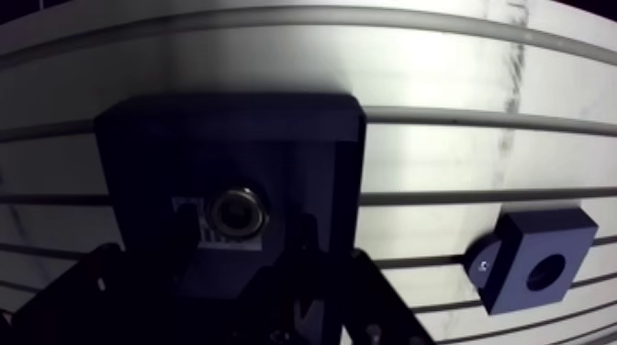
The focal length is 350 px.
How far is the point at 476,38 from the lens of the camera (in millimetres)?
154

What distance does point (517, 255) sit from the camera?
19.1 cm

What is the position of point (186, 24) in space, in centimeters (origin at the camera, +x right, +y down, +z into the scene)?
(-5.9, -7.9, 15.7)

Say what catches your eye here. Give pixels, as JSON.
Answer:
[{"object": "blue housing", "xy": [537, 267]}]

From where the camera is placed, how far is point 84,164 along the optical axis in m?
0.186

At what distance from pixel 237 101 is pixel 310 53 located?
0.042 meters

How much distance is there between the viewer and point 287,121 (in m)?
0.145

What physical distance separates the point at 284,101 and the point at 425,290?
0.170 meters

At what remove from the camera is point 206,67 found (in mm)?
163

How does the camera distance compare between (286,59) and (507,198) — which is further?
(507,198)

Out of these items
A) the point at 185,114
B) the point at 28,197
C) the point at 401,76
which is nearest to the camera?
the point at 185,114

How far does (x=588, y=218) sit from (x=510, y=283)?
3.07 inches

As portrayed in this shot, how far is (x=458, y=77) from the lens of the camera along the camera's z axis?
164 millimetres

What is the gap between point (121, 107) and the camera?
0.500 ft

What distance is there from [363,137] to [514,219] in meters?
0.129

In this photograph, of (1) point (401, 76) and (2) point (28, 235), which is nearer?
(1) point (401, 76)

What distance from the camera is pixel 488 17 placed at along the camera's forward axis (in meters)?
0.149

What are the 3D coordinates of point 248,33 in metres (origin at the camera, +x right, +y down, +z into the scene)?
(-0.027, -0.071, 0.156)
